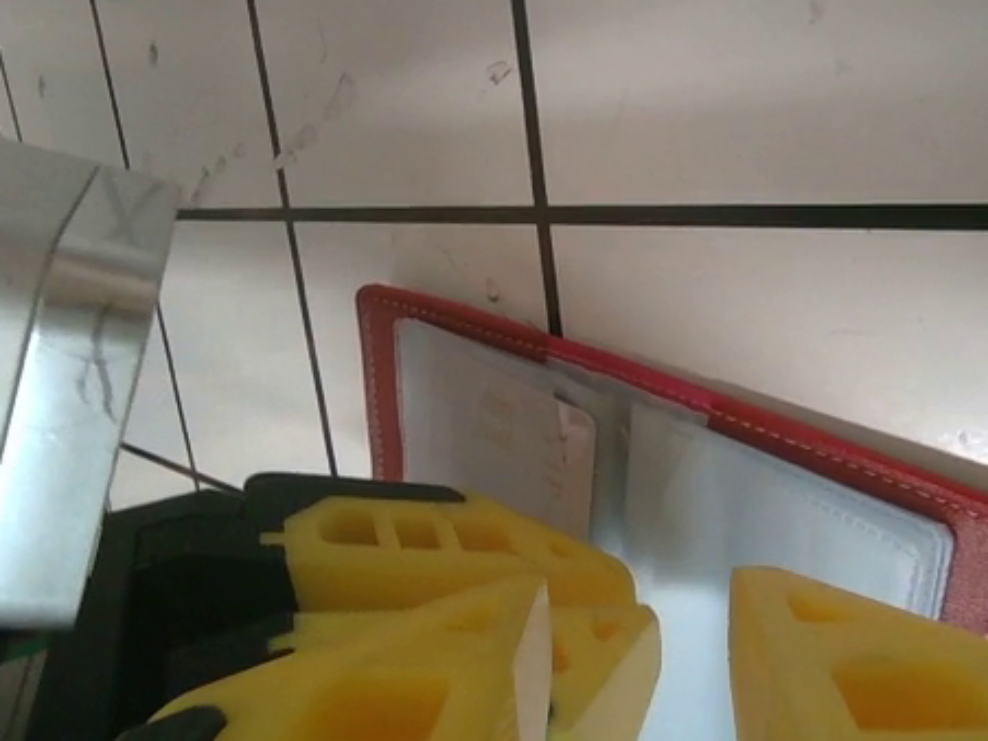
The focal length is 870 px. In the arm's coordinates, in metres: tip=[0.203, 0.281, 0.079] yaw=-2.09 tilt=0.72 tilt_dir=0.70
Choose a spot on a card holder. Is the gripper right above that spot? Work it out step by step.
Card holder: at (796, 520)
Spot straight below the gripper: (894, 428)
Gap right in the image ≈ -0.014 m
Gap up in the image ≈ -0.018 m
Image right, in the arm's axes = (cos(yaw), sin(yaw)) = (cos(-2.09), sin(-2.09)) = (-0.496, -0.868)
Image up, in the arm's axes = (-sin(yaw), cos(yaw)) = (0.868, -0.496)
Move = gap right × image right + gap up × image up = -0.014 × (-0.496, -0.868) + (-0.018) × (0.868, -0.496) = (-0.009, 0.021) m
Target = tip + move = (0.203, 0.281) + (-0.009, 0.021) = (0.194, 0.302) m
Distance to move = √((-0.009)² + 0.021²) = 0.023 m
Lined up (within 0.02 m)? 0.023 ≥ 0.02, so no
